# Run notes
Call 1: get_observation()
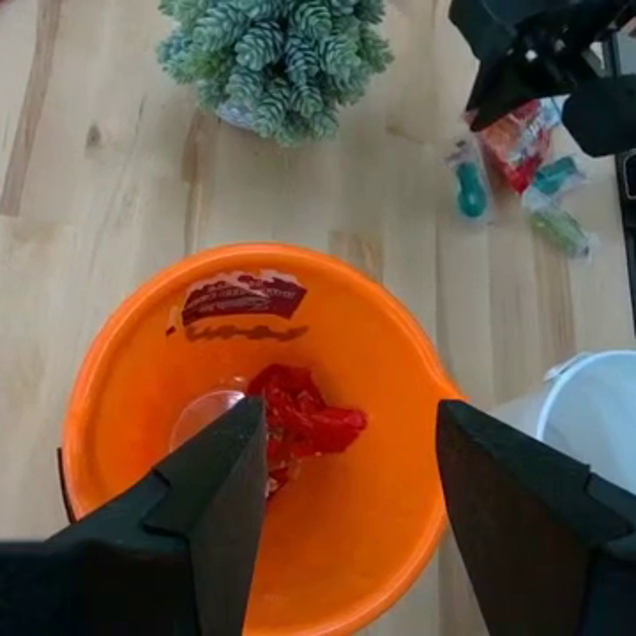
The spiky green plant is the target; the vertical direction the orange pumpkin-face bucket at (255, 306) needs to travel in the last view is up.
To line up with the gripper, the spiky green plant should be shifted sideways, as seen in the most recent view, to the right.
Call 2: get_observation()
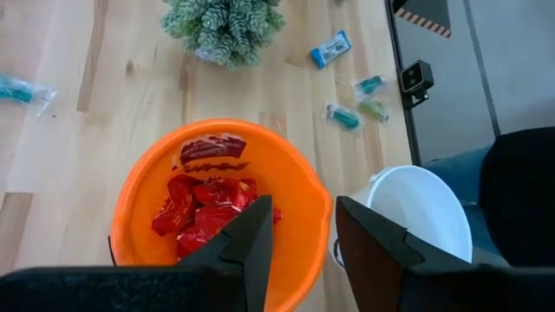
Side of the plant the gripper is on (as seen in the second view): right
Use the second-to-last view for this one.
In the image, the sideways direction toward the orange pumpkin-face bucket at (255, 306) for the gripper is left.
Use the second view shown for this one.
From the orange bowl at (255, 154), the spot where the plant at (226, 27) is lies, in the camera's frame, 0.03 m left, 0.14 m up and 0.03 m forward.
